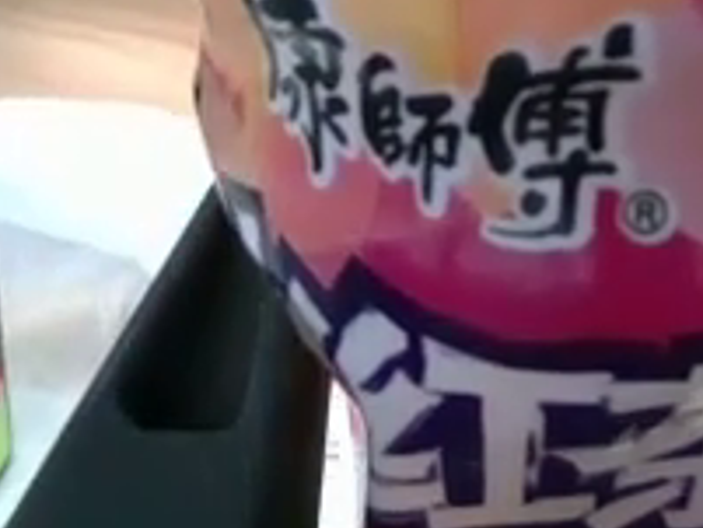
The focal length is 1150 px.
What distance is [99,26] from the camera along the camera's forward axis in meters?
0.72

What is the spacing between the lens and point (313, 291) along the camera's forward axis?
0.08 m

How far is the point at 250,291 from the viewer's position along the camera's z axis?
97 mm

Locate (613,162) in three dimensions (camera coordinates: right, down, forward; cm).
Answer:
(1.4, -0.6, 6.2)

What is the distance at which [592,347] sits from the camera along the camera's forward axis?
0.07m

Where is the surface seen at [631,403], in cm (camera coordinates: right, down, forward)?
(1.8, 0.9, 7.2)

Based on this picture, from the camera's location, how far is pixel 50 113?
501mm

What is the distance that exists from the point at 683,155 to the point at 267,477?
0.04 m

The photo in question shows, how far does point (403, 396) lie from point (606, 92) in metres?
0.03

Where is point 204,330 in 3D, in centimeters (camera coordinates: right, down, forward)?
(-1.1, 0.5, 9.4)

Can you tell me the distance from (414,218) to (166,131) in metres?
0.46

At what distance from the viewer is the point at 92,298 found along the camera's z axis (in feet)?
1.73

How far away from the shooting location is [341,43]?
6.3 centimetres

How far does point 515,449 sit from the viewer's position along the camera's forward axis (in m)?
0.08

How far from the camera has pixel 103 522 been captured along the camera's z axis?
7.8cm
